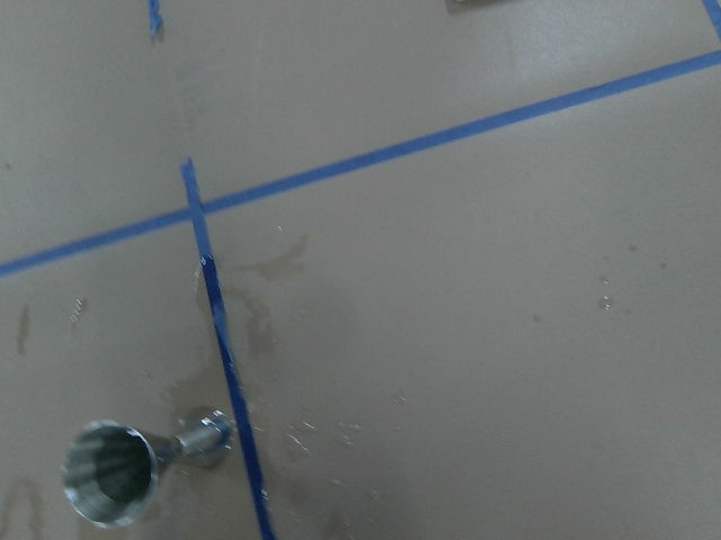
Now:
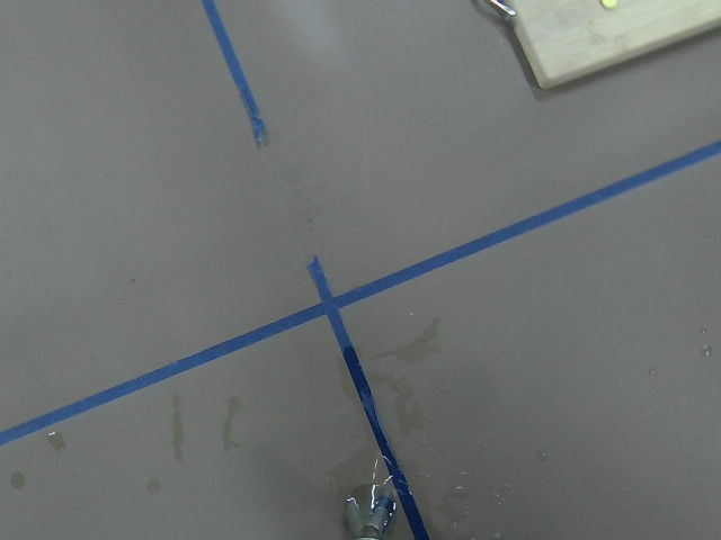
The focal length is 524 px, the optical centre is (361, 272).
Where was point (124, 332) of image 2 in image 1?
out of view
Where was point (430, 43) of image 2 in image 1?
out of view
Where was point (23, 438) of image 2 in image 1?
out of view
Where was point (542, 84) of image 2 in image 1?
out of view
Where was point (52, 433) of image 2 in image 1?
out of view
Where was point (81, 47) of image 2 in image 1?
out of view
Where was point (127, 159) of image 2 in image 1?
out of view
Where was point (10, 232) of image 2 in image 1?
out of view
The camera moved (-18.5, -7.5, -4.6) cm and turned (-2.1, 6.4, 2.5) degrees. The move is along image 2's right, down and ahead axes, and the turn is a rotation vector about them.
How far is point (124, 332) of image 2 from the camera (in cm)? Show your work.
Same point in image 1: out of view, so can't triangulate
Depth by eye ≈ 43.0 cm
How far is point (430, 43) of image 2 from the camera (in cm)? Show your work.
Same point in image 1: out of view, so can't triangulate
Depth by eye ≈ 44.8 cm
